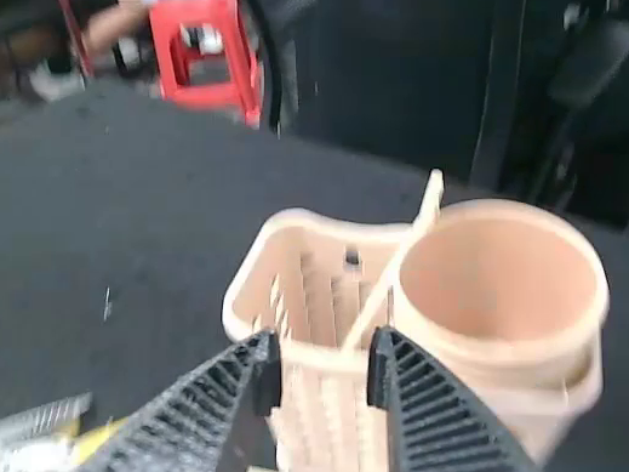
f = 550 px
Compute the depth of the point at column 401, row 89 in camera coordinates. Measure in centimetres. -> About 69.6 cm
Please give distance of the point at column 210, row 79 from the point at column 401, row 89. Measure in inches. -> About 44.1 in
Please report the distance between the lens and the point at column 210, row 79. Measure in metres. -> About 1.689 m
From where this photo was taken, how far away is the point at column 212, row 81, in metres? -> About 1.676 m
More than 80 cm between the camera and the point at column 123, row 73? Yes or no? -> Yes
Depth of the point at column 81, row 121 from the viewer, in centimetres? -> About 59.4 cm
